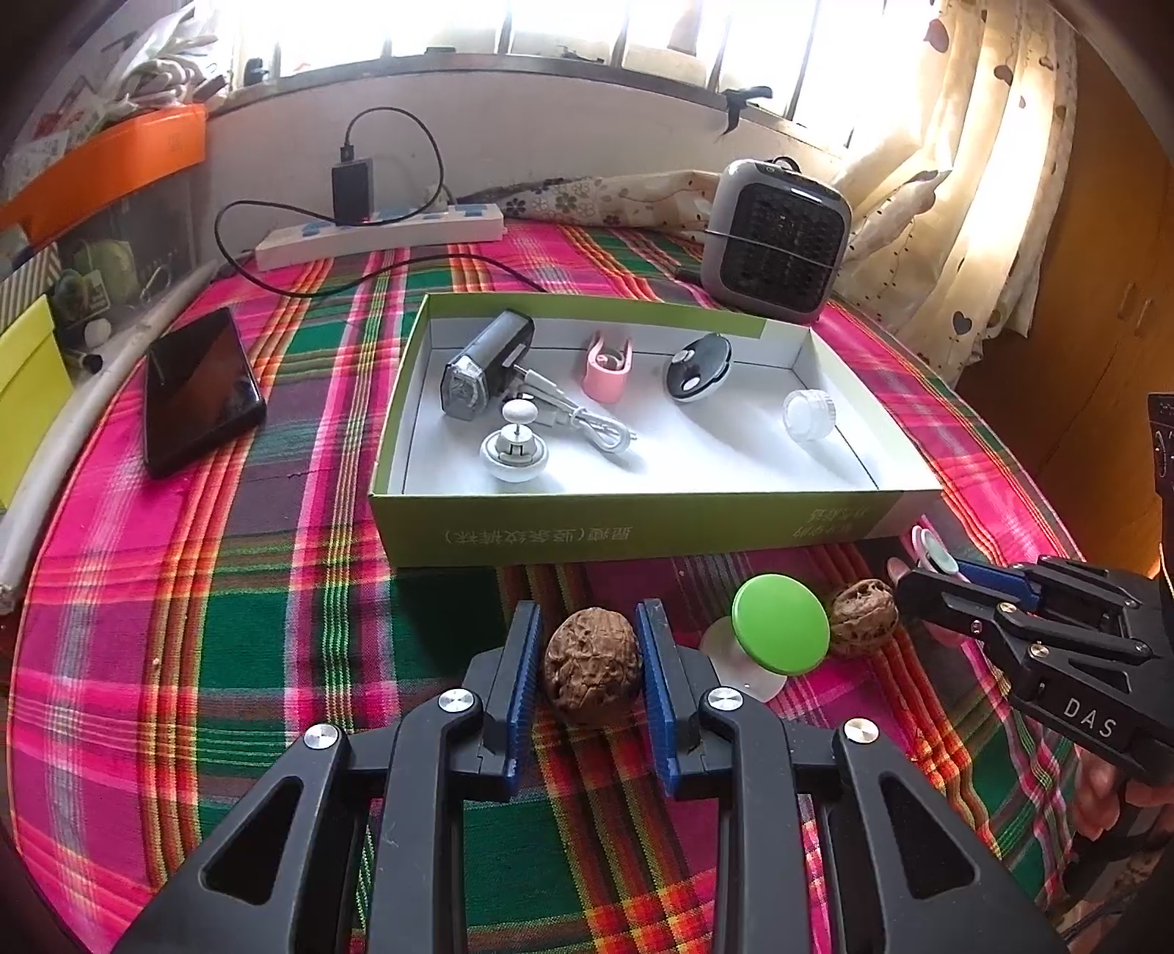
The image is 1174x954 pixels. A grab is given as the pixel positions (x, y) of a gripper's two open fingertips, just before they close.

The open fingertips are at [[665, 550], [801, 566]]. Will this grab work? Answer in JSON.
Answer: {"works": false, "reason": "misses"}

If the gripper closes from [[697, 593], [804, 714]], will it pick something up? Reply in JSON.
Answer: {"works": true}

